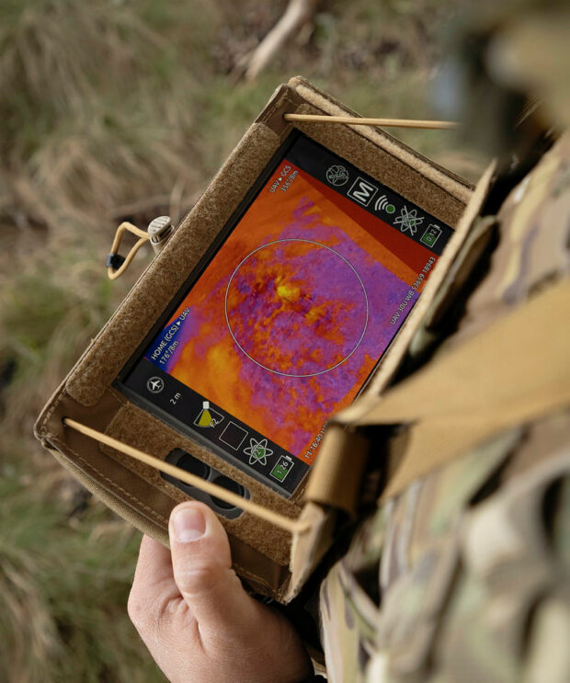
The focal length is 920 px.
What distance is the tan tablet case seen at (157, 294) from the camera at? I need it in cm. 41.2 cm
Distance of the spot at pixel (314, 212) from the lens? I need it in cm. 42.6 cm
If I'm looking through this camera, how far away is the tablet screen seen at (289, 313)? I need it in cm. 41.7 cm
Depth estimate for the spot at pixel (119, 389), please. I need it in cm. 40.7 cm
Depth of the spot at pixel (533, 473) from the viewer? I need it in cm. 26.2 cm
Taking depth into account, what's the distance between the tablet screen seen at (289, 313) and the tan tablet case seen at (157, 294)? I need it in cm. 6.0 cm
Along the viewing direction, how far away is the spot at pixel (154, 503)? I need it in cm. 40.5 cm
